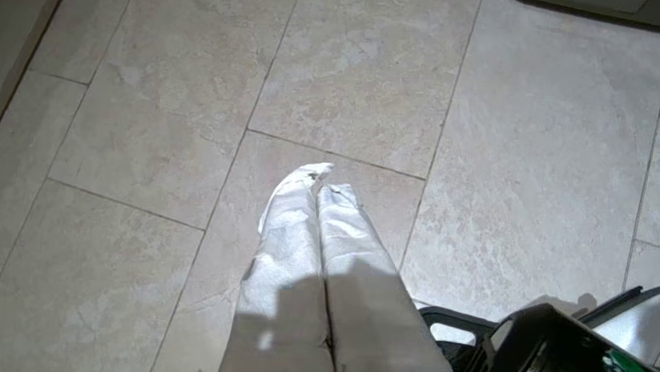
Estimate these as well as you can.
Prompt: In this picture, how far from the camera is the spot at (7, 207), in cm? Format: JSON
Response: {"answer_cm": 93.4}

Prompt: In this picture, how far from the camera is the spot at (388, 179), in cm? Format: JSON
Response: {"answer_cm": 95.4}

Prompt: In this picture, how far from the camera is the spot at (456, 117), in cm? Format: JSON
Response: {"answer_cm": 99.0}

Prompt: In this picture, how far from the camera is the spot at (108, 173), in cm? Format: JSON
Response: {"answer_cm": 95.7}

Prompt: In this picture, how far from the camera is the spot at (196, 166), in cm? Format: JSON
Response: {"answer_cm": 96.1}

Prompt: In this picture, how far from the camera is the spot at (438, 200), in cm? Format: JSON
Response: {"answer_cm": 94.0}

